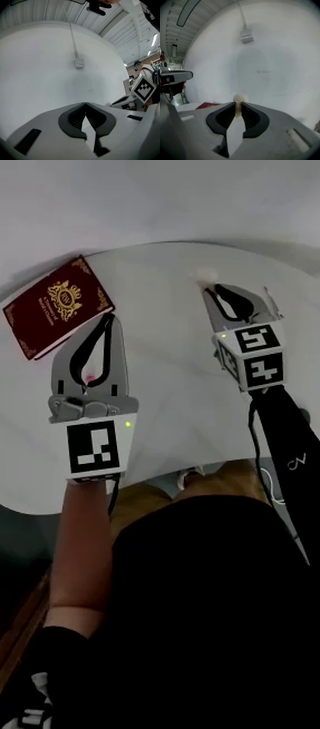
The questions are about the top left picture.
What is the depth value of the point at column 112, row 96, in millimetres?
508
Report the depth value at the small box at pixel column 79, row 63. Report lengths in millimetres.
377
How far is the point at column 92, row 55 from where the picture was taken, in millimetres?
545
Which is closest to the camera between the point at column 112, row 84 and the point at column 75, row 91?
point at column 75, row 91
